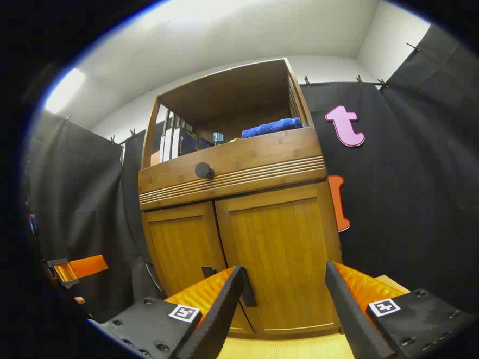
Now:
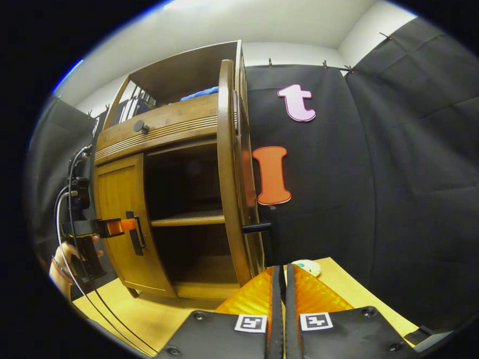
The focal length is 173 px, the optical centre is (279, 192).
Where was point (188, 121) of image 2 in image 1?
[266, 165]
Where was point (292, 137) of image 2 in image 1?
[346, 163]
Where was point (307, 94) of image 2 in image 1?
[353, 116]
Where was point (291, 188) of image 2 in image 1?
[350, 216]
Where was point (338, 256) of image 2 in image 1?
[394, 274]
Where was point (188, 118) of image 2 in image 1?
[264, 161]
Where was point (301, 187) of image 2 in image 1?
[359, 214]
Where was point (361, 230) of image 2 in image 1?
[414, 248]
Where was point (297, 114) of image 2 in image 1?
[347, 139]
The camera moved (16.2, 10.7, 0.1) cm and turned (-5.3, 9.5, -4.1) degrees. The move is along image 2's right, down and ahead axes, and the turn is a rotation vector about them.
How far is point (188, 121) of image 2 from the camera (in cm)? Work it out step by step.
Same point in image 1: (266, 165)
Lens distortion: too large to triangulate
Estimated depth: about 39.8 cm
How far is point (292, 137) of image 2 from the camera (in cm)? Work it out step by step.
Same point in image 1: (346, 163)
Lens distortion: too large to triangulate
Estimated depth: about 91.2 cm
